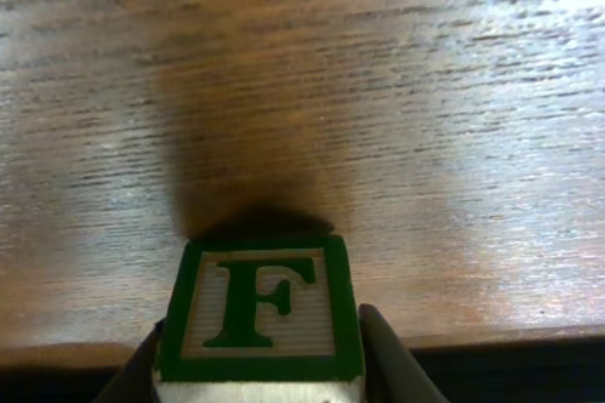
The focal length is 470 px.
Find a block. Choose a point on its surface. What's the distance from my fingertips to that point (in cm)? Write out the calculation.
Where the fingertips would meet: at (253, 339), depth ≈ 9.5 cm
Block: at (259, 369), depth ≈ 6.6 cm
Forward = object depth - fingertip depth = 6.6 - 9.5 = -2.9 cm
Right of the fingertips ≈ 0.1 cm
Down from the fingertips ≈ -0.6 cm
Total distance = sqrt(forward^2 + right^2 + down^2) = sqrt((-2.9)^2 + 0.1^2 + (-0.6)^2) = 3.0 cm
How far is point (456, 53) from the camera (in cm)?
5.3
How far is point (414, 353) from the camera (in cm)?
16.8
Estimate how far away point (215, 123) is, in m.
0.062
